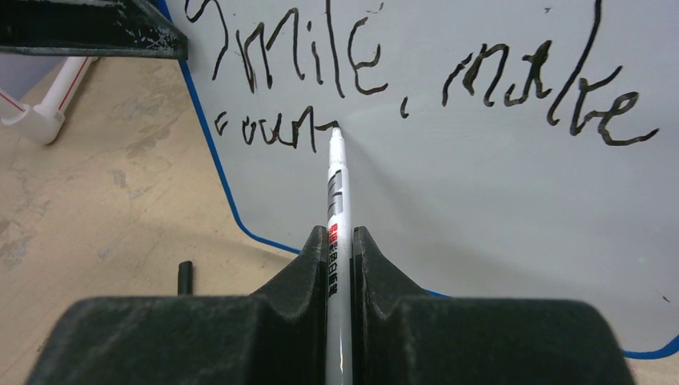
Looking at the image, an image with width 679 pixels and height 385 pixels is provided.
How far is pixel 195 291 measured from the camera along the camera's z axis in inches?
11.95

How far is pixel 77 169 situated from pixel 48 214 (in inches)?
2.40

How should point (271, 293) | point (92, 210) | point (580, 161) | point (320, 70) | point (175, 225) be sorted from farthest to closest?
1. point (92, 210)
2. point (175, 225)
3. point (320, 70)
4. point (580, 161)
5. point (271, 293)

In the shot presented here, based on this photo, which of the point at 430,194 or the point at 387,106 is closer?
the point at 387,106

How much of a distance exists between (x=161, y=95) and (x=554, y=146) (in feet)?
1.55

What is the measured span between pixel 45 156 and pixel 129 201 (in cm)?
17.4

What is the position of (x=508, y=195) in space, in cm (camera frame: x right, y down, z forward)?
(8.0, -0.1, 17.0)

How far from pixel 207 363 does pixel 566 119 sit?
154 millimetres

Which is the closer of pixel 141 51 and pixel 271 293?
pixel 271 293

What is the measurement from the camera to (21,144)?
0.46 metres

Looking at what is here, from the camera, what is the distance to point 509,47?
0.13 meters

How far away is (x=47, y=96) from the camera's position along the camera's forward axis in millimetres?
454

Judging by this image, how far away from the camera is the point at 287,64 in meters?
0.18

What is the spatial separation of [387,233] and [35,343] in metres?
0.33

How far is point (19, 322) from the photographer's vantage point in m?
0.32

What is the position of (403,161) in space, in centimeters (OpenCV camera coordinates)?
(3.1, -1.9, 18.4)

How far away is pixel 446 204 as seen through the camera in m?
0.19

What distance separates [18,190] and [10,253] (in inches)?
3.62

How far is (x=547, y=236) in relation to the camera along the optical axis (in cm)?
17.6

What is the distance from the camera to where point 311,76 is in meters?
0.17

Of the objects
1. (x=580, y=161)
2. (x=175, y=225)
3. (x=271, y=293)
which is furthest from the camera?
(x=175, y=225)

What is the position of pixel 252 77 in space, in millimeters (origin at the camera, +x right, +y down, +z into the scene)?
(-51, -66, 190)

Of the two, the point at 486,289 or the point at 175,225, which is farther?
the point at 175,225
